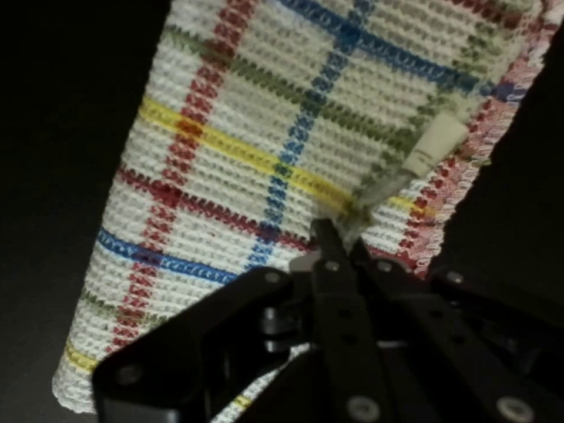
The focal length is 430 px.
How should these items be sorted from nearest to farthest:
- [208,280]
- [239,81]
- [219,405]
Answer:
[219,405], [239,81], [208,280]

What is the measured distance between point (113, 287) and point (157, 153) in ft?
0.20

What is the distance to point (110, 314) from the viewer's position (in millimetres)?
182

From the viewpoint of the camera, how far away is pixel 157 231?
6.96 inches

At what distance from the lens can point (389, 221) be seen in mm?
193

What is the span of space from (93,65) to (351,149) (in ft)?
0.38

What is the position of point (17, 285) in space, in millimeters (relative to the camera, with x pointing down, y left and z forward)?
(36, 130, 205)

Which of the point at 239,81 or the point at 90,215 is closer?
the point at 239,81

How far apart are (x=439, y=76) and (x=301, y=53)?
0.184 ft

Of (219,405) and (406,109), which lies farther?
(406,109)

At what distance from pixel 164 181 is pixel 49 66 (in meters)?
0.07

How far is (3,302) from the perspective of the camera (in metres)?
0.21

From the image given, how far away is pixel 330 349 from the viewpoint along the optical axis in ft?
0.28

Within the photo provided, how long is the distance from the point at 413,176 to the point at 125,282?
13.0 centimetres

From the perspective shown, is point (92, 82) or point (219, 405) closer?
point (219, 405)

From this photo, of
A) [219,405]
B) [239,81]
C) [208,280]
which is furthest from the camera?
[208,280]

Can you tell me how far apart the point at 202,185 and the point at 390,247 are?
0.09 meters

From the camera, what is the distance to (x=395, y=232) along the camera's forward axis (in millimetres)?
195

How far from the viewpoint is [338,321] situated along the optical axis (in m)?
0.10

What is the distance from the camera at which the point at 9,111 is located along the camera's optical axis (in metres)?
0.19

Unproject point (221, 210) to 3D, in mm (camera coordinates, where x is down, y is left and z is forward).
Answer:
(0, 25, 180)

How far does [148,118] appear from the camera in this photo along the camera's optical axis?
0.539ft

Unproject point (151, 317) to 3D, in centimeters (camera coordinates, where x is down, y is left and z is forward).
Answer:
(4.7, 5.8, 18.7)
